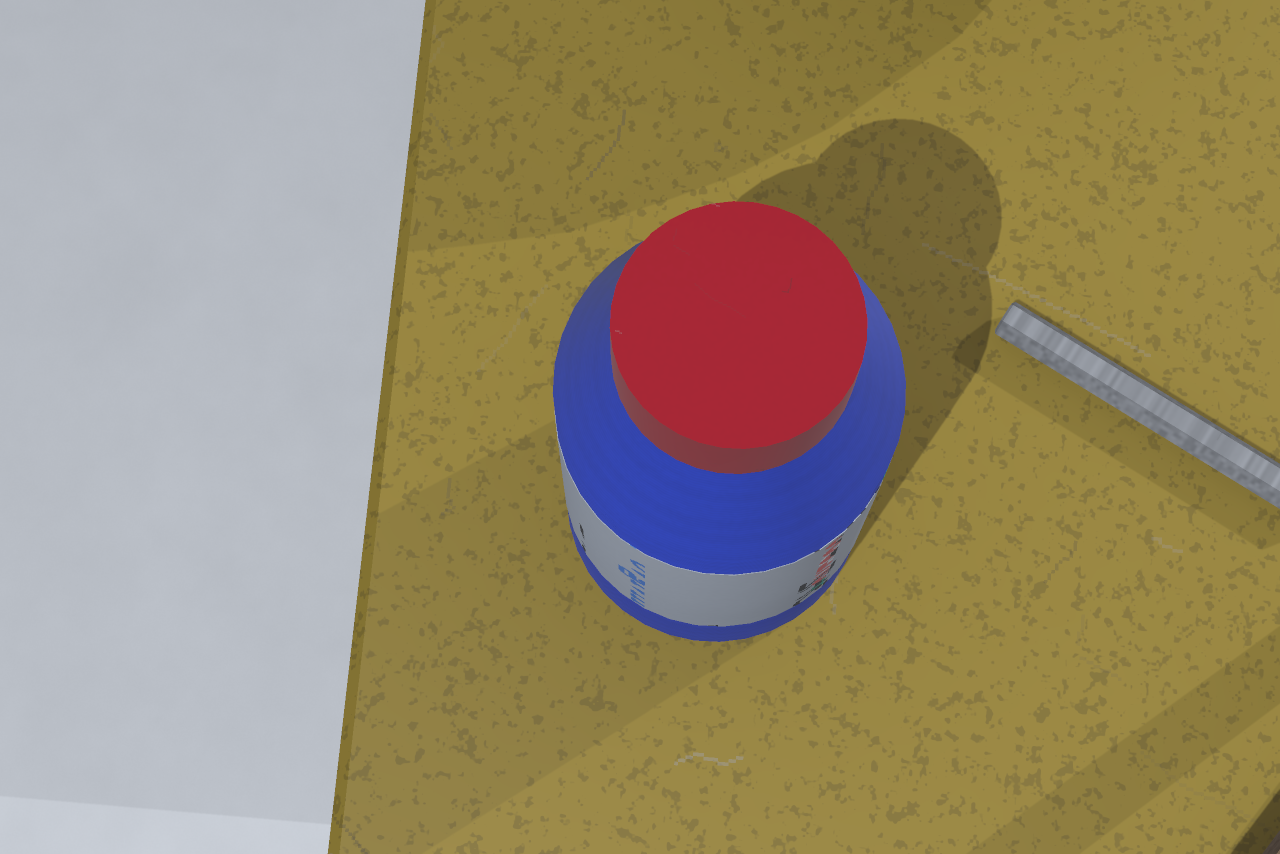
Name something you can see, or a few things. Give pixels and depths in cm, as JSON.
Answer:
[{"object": "bottle", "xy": [725, 420], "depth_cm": 28.0}]

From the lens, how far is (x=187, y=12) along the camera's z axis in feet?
4.150

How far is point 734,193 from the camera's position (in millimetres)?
386

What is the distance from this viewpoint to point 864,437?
301 mm

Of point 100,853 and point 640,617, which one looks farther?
point 100,853

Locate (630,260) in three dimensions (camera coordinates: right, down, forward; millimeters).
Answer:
(-1, -19, 284)

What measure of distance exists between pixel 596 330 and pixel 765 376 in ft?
0.098

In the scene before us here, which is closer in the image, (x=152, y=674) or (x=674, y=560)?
(x=674, y=560)

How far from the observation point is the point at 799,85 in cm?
39.0

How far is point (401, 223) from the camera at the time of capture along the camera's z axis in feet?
1.268

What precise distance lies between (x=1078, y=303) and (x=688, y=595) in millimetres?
90

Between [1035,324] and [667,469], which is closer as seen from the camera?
[667,469]

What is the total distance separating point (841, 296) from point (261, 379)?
0.958m

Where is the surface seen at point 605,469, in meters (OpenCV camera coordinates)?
(-0.004, 0.005, 0.303)

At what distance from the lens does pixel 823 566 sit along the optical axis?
33.4cm

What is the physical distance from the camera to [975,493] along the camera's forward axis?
0.374m

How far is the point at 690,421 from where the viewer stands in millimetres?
280
